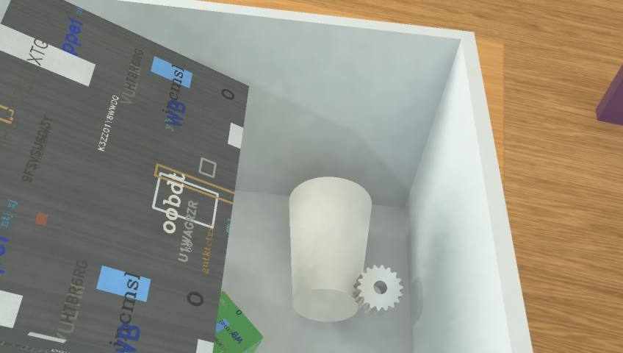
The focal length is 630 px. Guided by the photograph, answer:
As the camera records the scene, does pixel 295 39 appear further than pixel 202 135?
Yes

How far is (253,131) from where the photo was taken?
0.590 metres

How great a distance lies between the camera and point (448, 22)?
213.1 cm

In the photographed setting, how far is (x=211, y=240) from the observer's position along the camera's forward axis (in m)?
0.389

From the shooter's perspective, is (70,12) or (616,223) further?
(616,223)

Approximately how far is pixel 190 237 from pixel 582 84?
73.89 inches

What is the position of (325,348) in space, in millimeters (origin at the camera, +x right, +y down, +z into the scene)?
(12, 150, 552)

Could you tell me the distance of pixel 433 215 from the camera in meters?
0.532

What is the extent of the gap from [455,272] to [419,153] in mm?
178

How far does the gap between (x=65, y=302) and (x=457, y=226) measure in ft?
0.872

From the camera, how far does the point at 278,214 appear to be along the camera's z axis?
642 millimetres

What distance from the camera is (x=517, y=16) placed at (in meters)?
2.193

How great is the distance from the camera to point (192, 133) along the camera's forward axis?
0.416 metres

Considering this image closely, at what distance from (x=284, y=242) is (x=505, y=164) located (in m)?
1.240

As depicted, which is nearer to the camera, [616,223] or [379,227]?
[379,227]

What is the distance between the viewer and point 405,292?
59.7 centimetres

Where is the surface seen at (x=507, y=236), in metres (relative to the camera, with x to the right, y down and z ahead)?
(0.116, 0.035, 0.376)
